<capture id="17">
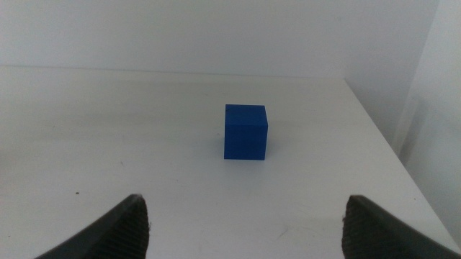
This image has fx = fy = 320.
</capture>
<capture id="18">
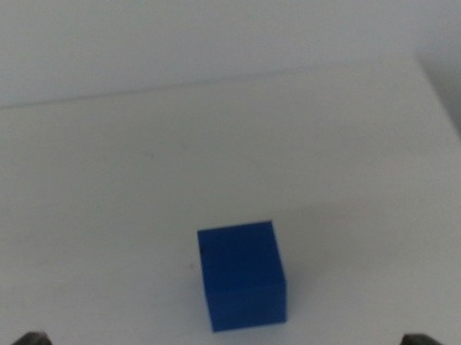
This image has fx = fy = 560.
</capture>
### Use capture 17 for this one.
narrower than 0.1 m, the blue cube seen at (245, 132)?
yes

